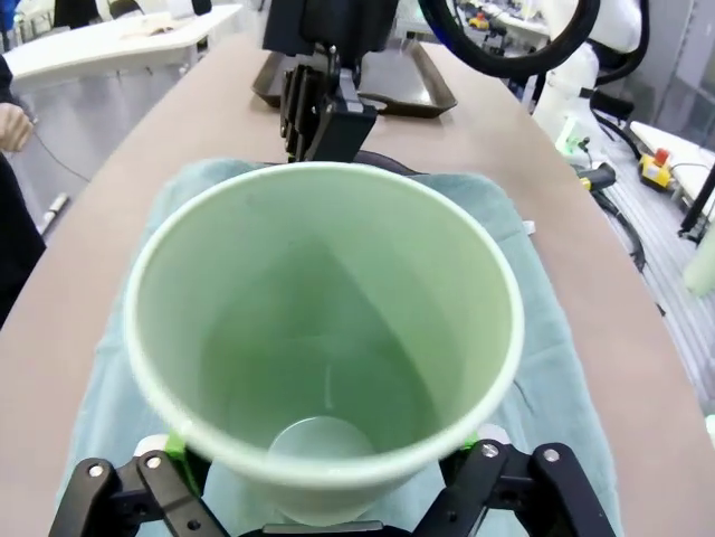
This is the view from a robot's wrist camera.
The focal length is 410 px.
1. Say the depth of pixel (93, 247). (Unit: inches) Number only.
12.5
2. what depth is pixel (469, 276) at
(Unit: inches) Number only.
4.1
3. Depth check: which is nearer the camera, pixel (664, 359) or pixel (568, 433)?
pixel (568, 433)
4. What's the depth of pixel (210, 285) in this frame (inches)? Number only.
4.6
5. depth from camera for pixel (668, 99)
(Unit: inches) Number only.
98.3
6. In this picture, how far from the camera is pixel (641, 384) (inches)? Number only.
10.3
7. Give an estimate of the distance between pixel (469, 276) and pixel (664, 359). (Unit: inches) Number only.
12.4
